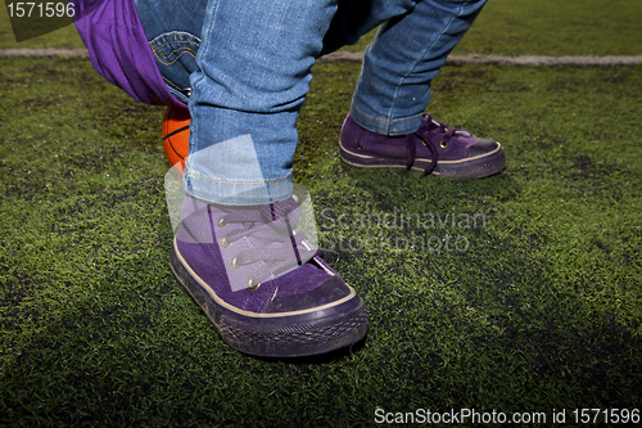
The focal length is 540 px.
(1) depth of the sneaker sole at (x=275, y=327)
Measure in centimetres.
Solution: Depth: 39.0 cm.
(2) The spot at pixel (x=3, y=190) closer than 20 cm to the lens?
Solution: no
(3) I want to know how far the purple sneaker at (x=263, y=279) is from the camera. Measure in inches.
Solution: Around 16.2 in.
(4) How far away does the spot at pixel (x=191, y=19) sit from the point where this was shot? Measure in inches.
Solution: Roughly 16.0 in from the viewpoint.
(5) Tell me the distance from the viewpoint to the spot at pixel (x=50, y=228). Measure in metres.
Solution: I'd estimate 0.526 m.
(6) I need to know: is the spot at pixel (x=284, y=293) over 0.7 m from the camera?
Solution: no
